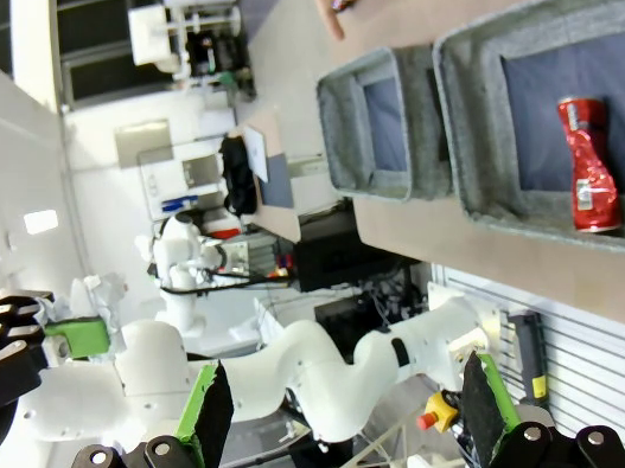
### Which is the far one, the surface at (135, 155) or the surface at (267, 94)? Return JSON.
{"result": "surface at (135, 155)"}

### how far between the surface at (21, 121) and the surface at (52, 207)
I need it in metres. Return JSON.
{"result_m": 1.06}

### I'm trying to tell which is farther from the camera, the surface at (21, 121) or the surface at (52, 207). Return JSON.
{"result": "surface at (52, 207)"}

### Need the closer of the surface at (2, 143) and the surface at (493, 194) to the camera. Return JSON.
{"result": "surface at (493, 194)"}

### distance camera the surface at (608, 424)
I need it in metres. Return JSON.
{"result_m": 0.53}

